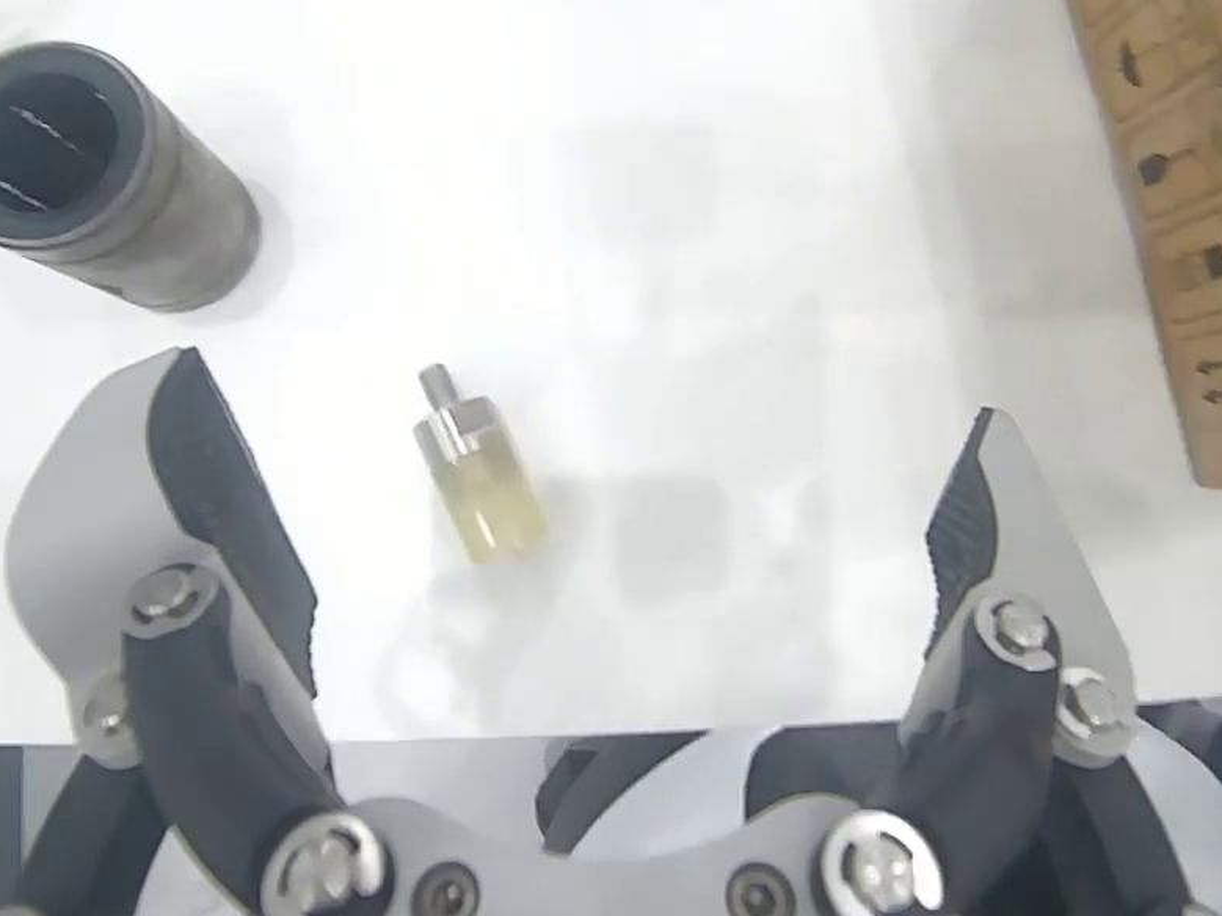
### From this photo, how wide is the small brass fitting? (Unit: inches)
1.0 inches

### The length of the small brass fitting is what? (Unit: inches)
2.4 inches

